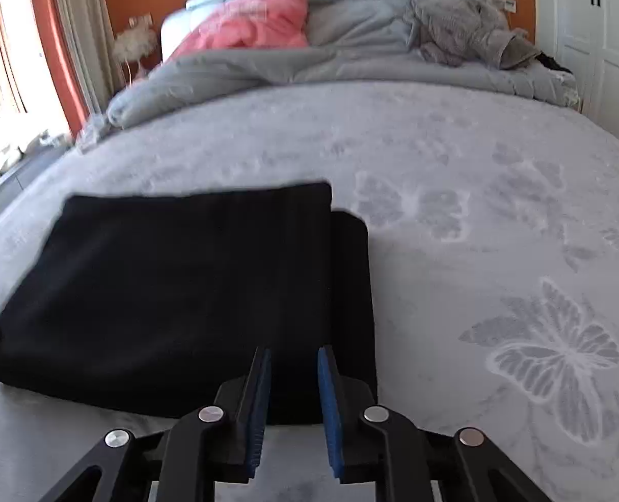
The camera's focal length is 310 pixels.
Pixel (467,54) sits 31 inches from the camera.
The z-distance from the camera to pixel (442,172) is 14 inches.
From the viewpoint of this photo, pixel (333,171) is 15 inches away.
